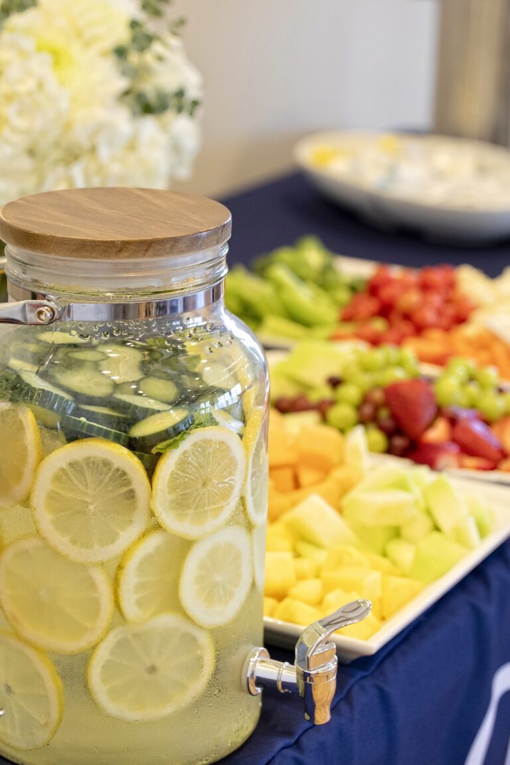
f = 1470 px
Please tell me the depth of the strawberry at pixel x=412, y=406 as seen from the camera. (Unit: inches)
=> Approx. 44.9 inches.
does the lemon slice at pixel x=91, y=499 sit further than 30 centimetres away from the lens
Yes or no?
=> Yes.
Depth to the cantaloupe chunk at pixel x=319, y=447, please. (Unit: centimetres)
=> Approx. 102.4 centimetres.
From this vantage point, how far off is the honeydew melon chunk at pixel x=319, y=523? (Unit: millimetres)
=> Approx. 939 millimetres.
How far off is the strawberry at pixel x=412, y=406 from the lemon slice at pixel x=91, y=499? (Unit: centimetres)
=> Approx. 47.0 centimetres.
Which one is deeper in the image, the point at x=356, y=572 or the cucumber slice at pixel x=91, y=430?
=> The point at x=356, y=572.
